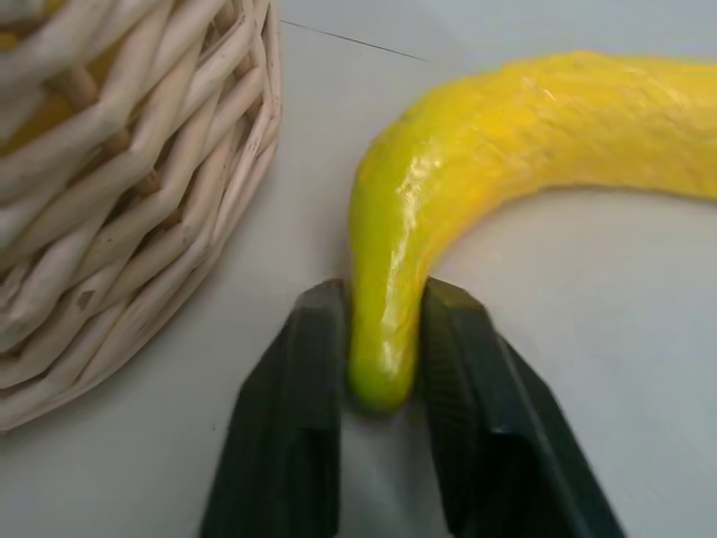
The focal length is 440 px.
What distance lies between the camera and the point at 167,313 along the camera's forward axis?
89 millimetres

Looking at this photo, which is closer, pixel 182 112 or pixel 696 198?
pixel 182 112

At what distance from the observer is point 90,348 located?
78mm

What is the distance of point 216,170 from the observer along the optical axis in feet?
0.287

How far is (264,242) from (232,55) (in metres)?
0.043

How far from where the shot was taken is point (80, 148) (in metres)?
0.061

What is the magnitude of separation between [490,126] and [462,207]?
0.018m

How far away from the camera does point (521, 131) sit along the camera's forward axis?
0.092m

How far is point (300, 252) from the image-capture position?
0.355 ft

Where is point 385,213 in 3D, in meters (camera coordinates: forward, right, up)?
(0.084, 0.006, 0.010)

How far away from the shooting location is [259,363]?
70 millimetres

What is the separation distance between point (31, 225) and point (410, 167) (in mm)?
62

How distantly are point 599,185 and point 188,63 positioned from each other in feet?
0.334

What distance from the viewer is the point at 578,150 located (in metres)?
0.098

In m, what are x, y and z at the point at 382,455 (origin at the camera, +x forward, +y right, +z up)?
(0.088, 0.006, -0.038)

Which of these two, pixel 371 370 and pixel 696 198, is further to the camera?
pixel 696 198

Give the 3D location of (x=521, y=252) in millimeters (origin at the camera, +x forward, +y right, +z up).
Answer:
(110, 42, 4)

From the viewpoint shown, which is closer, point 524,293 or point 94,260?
point 94,260

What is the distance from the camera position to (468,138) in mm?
88

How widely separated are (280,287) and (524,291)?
58 millimetres

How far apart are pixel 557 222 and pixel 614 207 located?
0.053ft
